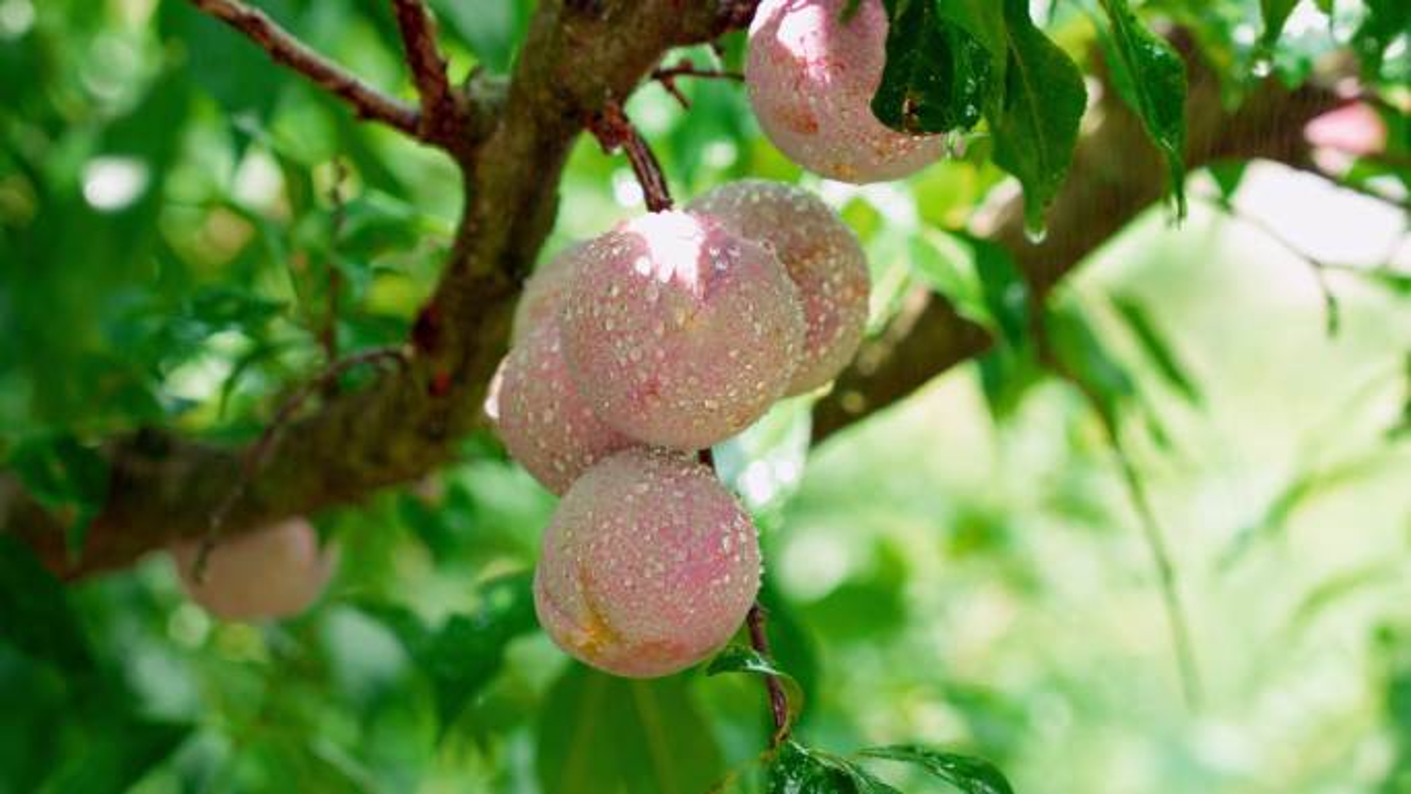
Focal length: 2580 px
For the green leaf @ (465, 642) and the pink plum @ (679, 328), which is farther from the camera? Answer: green leaf
For the thick brown branch @ (1073, 232) and the cluster of plum @ (661, 401), which is farther from the camera? Answer: thick brown branch
For pixel (137, 184) and the plum stem @ (762, 648), which is farther from the camera? Answer: pixel (137, 184)
For the twig @ (1147, 535) and pixel (149, 161), which is farther from the camera? Answer: pixel (149, 161)
For pixel (58, 479) and pixel (475, 273), which is farther from the camera? Answer: pixel (58, 479)
